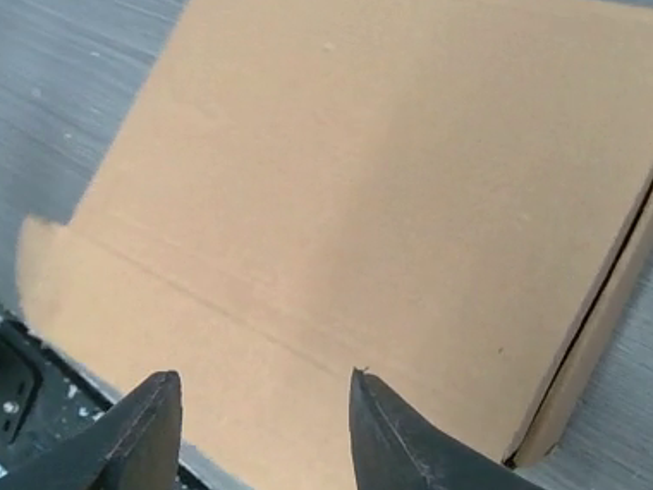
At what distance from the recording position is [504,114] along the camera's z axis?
0.970 feet

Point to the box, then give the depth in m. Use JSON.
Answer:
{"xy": [399, 191], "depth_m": 0.298}

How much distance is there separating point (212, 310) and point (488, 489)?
23.7 centimetres

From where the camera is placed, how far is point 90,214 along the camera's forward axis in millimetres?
353

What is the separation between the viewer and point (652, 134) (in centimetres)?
26.9

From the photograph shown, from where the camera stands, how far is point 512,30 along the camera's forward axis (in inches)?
11.81

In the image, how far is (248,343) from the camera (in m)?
0.29

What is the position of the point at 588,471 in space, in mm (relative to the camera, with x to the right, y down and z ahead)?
(124, 108, 321)

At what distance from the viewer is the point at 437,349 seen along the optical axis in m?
0.27

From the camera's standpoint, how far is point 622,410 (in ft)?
1.04

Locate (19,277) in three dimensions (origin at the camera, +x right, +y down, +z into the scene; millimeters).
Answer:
(-172, 18, 365)

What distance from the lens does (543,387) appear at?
0.827ft

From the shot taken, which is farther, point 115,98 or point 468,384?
point 115,98

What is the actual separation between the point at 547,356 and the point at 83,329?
0.22 m

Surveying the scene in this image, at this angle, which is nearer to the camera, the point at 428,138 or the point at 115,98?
the point at 428,138

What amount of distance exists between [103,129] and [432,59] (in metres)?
0.28

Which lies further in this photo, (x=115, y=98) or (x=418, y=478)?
(x=115, y=98)

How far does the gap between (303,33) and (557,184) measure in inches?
5.85
